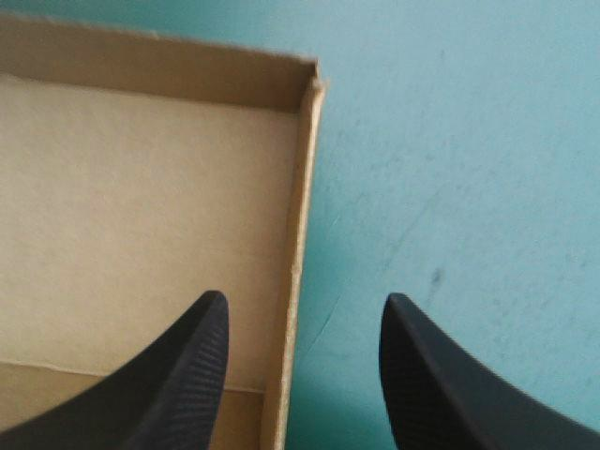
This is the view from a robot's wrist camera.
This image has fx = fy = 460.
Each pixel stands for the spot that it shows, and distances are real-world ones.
Pixel (392, 164) and pixel (134, 394) are 9.5 in apart.
The straight-line distance between pixel (180, 125) and pixel (449, 37) is 7.1 in.
The straight-line distance between pixel (268, 297) and pixel (223, 222) is 2.1 in.
Pixel (223, 222) sits 11.3 in from the camera.
